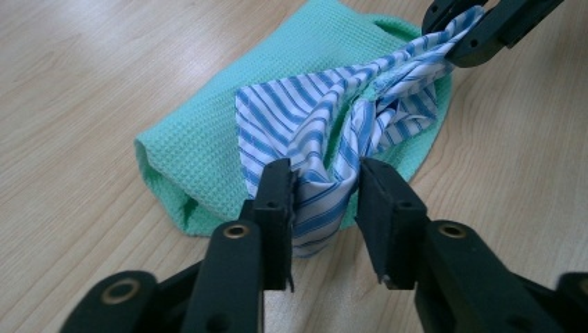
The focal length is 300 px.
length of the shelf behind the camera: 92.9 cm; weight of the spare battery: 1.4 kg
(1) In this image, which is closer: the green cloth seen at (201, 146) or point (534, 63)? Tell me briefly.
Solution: That would be the green cloth seen at (201, 146).
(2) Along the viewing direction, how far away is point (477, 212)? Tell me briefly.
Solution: About 13.8 cm from the camera.
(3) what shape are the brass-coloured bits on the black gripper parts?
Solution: they're round, like little rings.
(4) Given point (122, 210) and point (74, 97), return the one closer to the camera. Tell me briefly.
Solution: It looks like point (122, 210) is nearer.
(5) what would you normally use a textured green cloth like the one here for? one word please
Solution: cleaning
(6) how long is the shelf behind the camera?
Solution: the shelf behind the camera is 92.9 cm long.
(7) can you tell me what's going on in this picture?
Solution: black robot grippers are holding a blue-and-white striped cloth over a folded green cloth on a wooden surface.
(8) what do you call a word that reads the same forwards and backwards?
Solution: it's called a palindrome.
